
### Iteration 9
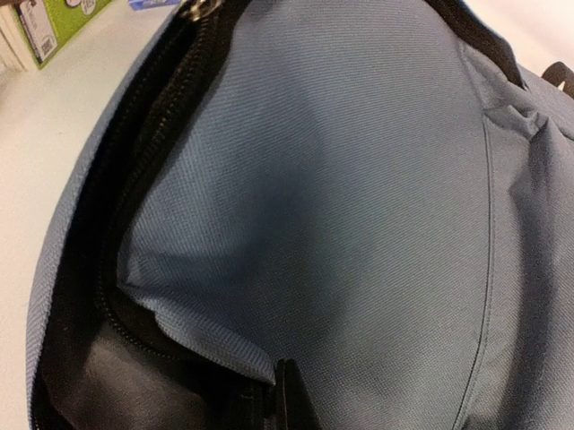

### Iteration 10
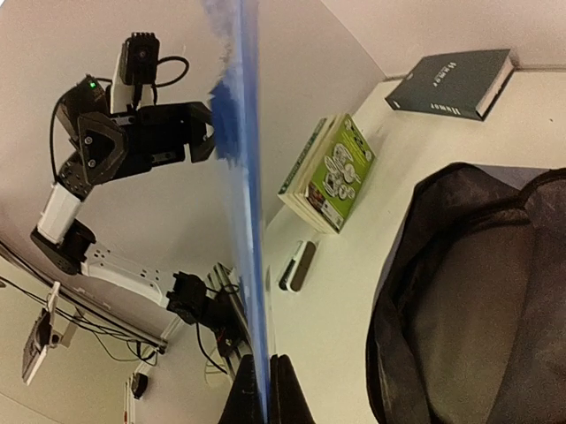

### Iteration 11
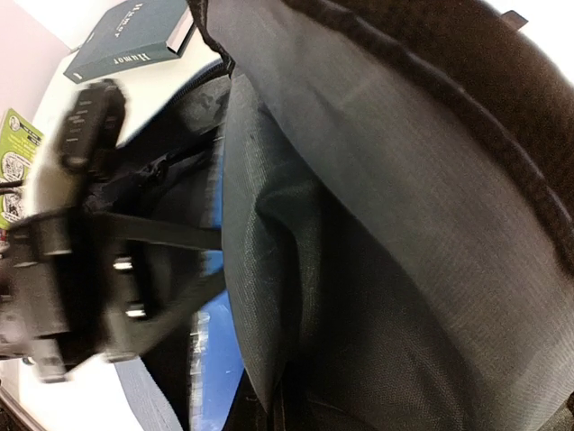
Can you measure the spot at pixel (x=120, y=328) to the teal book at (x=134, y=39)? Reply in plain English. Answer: roughly 42.2 centimeters
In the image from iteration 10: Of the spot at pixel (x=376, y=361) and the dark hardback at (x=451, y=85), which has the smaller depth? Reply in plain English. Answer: The spot at pixel (x=376, y=361) is closest.
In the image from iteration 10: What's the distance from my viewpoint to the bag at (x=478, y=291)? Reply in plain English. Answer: Looks like 27.5 centimeters.
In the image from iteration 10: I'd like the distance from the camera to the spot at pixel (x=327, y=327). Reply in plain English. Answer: Approximately 45.3 centimeters.
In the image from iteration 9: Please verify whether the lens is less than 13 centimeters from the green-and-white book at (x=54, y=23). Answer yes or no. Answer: no
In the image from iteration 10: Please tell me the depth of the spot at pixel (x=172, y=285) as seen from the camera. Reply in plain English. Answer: It's roughly 57.5 centimeters from the lens.
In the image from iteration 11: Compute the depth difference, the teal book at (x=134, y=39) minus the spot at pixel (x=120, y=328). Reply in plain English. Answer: About 25.2 centimeters further away.
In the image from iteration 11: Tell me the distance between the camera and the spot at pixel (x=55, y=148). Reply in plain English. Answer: Depth: 12.5 centimeters.
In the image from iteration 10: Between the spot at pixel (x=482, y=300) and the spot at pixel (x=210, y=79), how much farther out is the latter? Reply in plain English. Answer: 41.7 centimeters, approximately.
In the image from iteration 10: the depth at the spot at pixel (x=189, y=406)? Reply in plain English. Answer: Depth: 55.5 centimeters.
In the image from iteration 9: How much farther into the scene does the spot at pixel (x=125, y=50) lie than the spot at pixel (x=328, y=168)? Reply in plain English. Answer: 7.7 centimeters behind.
